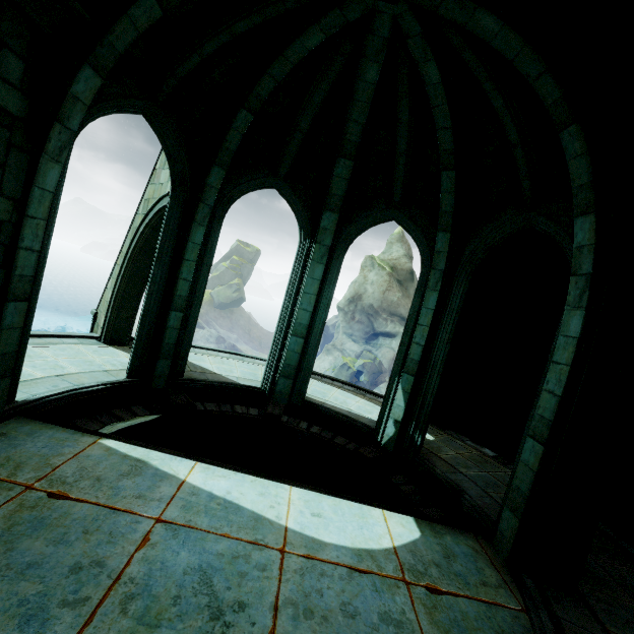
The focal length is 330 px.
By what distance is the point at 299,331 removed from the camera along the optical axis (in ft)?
29.6

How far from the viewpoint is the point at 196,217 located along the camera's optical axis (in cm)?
749

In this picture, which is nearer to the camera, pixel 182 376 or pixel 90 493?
pixel 90 493

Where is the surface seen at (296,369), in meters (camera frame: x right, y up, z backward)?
(-0.58, -1.46, -9.11)

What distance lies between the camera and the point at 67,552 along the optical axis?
338 cm

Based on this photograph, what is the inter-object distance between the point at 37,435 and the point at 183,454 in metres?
2.17

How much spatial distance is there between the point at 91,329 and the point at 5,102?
8.45 metres

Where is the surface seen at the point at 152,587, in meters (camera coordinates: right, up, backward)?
(-1.62, -2.68, -3.26)

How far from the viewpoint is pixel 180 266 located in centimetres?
761

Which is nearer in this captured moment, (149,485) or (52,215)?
(149,485)

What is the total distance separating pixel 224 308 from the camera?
73.4 meters

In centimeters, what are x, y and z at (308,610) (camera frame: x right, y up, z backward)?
(-9, -309, -346)

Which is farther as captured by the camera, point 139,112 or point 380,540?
point 139,112

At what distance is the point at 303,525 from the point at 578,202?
6254 mm

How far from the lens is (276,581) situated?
145 inches

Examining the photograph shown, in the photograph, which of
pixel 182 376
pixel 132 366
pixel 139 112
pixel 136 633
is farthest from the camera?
pixel 182 376

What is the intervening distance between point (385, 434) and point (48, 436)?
6.71m

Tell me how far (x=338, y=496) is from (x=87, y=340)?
858 cm

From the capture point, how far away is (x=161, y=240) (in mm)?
7474

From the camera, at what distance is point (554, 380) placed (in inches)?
196

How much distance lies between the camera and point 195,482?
496 centimetres

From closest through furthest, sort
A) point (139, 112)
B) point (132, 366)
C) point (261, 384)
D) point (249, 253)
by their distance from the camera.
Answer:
point (139, 112), point (132, 366), point (261, 384), point (249, 253)

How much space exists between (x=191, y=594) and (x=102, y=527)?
53.0 inches
